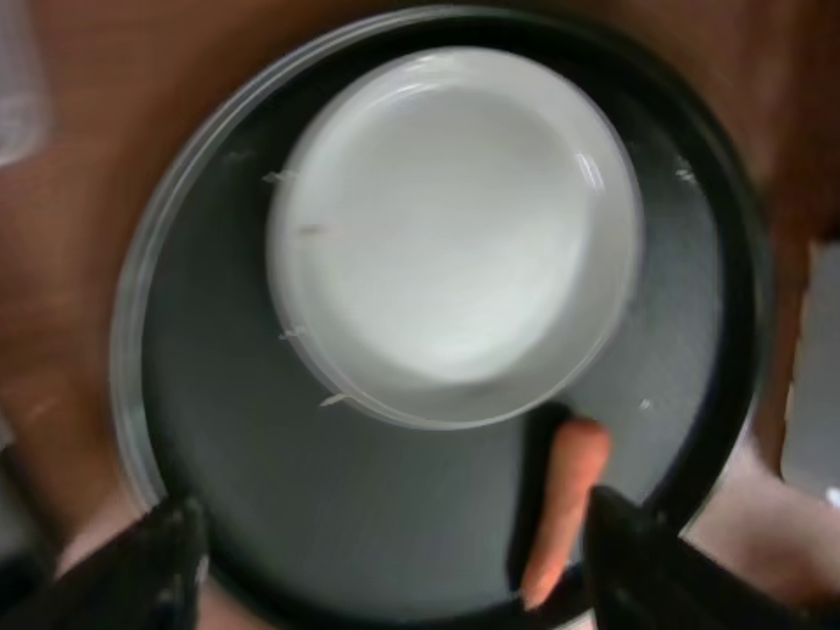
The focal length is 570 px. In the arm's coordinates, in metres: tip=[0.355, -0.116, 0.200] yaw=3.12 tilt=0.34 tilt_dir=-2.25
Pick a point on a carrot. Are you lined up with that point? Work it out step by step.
Carrot: pixel (581, 440)
Where the gripper would land: (313, 311)
Gap right in the image ≈ 0.146 m
Gap up in the image ≈ -0.075 m
Image right, in the arm's axes = (cos(yaw), sin(yaw)) = (cos(3.12), sin(3.12)) = (-1.000, 0.022)
Image up, in the arm's axes = (-sin(yaw), cos(yaw)) = (-0.022, -1.000)
Move = gap right * image right + gap up * image up = 0.146 * (-1.000, 0.022) + (-0.075) * (-0.022, -1.000) = (-0.144, 0.078) m
Target = tip + move = (0.355, -0.116) + (-0.144, 0.078) = (0.211, -0.038) m
Distance to move = sqrt((-0.144)^2 + 0.078^2) = 0.164 m
Lined up (within 0.02 m)? 0.164 >= 0.02, so no
